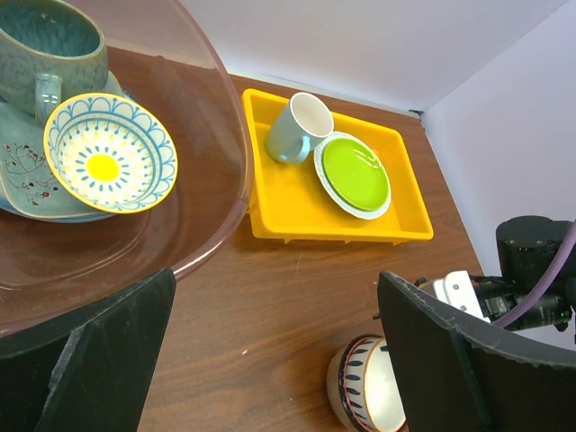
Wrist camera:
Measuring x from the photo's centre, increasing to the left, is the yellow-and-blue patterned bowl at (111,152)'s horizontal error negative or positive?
positive
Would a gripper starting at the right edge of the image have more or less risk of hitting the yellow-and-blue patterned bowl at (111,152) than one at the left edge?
less
